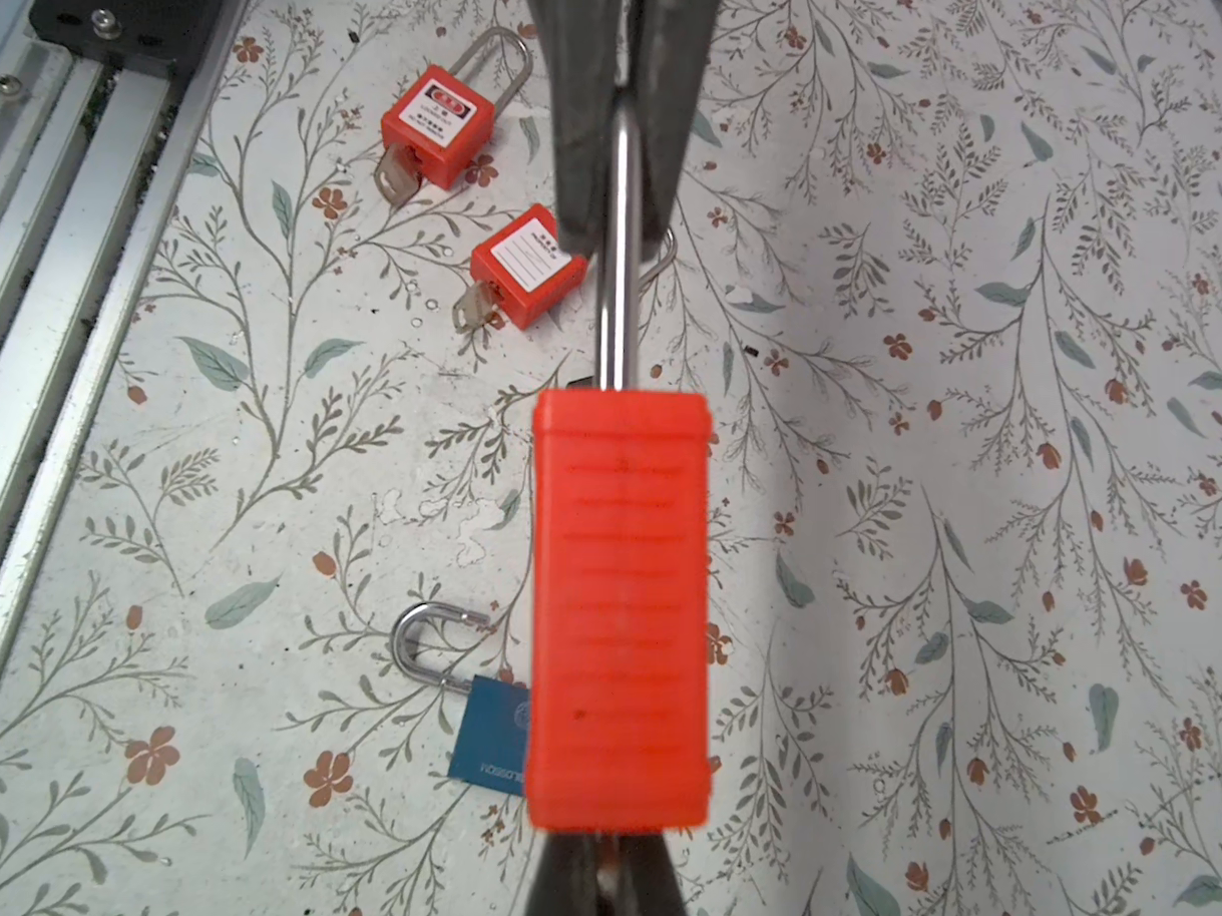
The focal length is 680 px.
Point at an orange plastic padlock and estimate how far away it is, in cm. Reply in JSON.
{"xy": [437, 127], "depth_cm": 33.5}
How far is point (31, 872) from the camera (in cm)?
23.3
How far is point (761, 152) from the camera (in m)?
0.406
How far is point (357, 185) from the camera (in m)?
0.339
